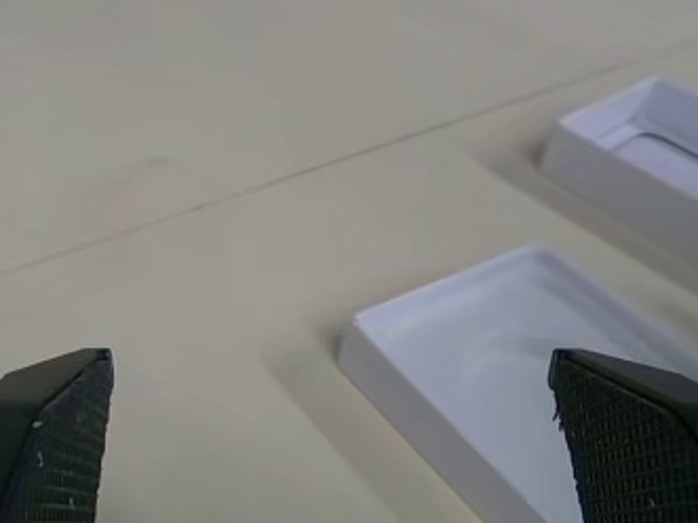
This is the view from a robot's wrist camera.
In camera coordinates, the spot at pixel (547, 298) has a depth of 0.30 metres.
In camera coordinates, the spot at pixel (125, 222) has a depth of 0.28 metres.
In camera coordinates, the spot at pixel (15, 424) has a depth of 0.07 metres.
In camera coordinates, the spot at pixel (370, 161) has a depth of 0.35 metres.
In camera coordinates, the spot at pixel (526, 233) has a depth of 0.33 metres.
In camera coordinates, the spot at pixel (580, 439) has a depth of 0.10 metres.
